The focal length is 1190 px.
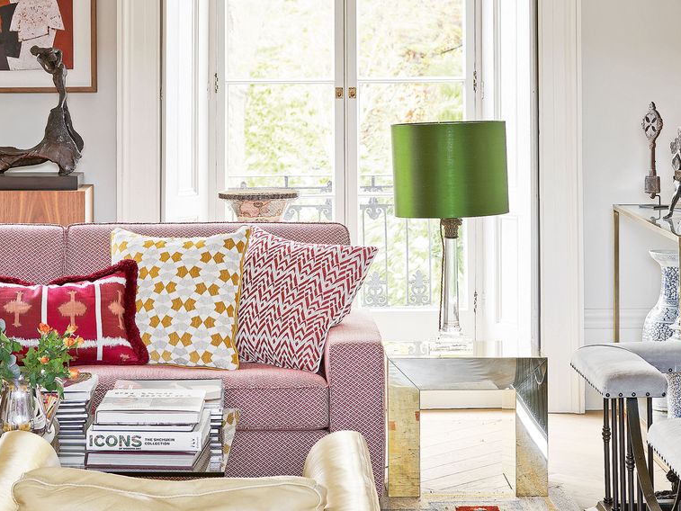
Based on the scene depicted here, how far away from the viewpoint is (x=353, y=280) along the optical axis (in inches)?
154

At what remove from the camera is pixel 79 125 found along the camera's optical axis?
217 inches

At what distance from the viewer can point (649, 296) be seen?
5.39m

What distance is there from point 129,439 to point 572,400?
3025mm

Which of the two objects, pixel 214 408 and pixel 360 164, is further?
pixel 360 164

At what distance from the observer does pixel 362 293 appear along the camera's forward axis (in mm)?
5973

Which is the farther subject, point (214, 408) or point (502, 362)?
point (502, 362)

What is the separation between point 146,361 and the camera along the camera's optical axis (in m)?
3.79

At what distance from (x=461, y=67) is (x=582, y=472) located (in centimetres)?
233

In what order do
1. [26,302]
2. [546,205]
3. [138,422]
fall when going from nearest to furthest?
[138,422]
[26,302]
[546,205]

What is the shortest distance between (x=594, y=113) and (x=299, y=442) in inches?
96.1

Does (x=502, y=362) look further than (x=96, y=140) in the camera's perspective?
No

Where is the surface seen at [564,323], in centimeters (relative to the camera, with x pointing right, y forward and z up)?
(99, 529, -30)

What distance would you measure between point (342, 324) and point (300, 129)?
209 cm

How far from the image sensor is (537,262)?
17.3 feet

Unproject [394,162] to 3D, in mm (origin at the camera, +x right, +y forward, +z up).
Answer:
(186, 4118, 321)

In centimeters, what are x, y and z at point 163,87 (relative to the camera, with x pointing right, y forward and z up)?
(-80, 537, 76)

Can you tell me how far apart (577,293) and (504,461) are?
104cm

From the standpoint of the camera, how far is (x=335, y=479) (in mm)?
1971

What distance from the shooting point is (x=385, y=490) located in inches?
153

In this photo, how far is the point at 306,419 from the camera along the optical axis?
3.62 m

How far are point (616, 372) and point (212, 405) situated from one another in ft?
3.68

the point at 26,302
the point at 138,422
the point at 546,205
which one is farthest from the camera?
the point at 546,205
